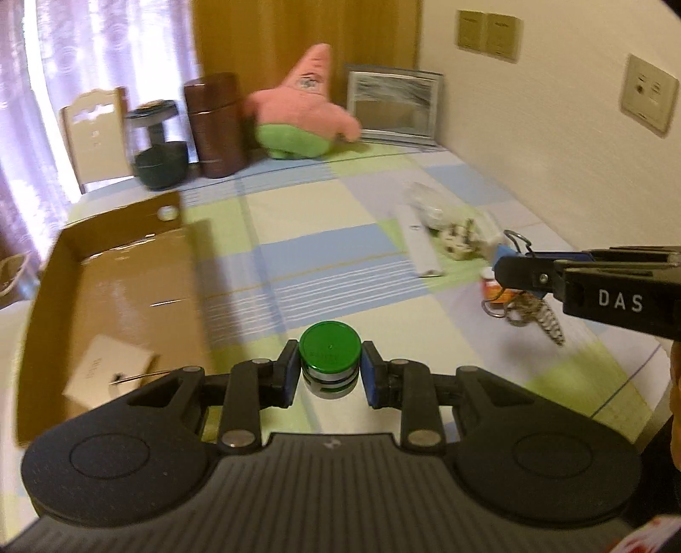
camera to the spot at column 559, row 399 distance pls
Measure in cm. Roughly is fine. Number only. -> 24
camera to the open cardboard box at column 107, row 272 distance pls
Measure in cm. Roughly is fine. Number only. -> 37
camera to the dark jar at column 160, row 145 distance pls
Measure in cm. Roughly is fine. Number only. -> 50
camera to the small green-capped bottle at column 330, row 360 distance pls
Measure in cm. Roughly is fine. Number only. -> 14
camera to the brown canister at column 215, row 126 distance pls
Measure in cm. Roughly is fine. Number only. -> 50
